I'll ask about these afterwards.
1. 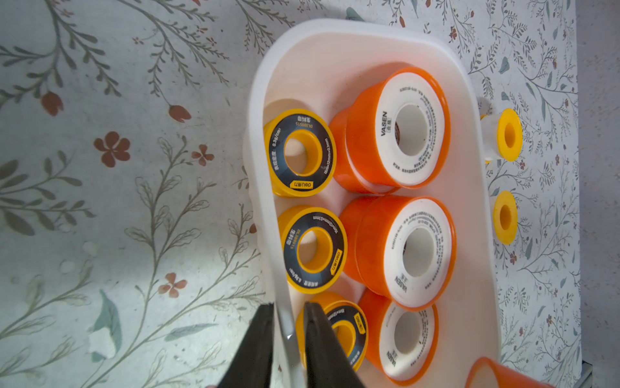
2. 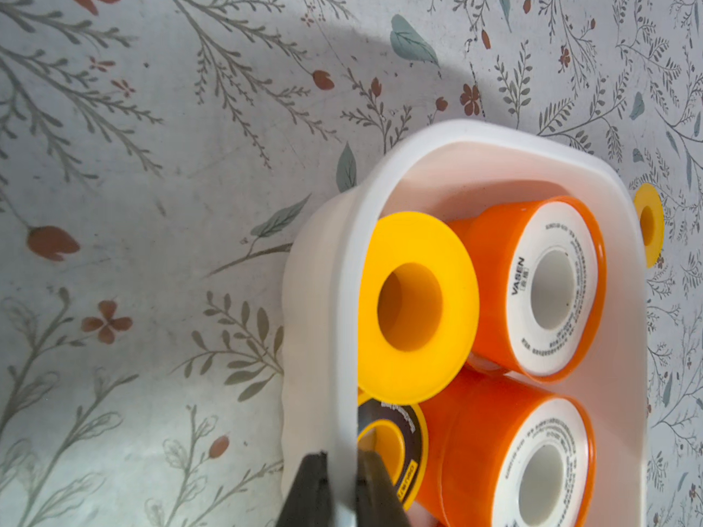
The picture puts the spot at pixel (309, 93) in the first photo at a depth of 16.0 cm.
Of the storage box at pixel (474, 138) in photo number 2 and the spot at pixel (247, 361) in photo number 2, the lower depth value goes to the storage box at pixel (474, 138) in photo number 2.
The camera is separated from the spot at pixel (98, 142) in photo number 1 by 11.6 cm.
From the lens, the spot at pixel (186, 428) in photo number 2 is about 12.6 cm away.
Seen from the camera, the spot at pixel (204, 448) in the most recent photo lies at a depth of 12.9 cm.
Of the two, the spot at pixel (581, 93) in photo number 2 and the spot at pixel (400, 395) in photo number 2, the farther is the spot at pixel (581, 93) in photo number 2.
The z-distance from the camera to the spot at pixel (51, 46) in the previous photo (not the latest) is 10.8 cm.
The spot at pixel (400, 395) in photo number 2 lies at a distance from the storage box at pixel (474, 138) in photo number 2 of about 7.9 cm.
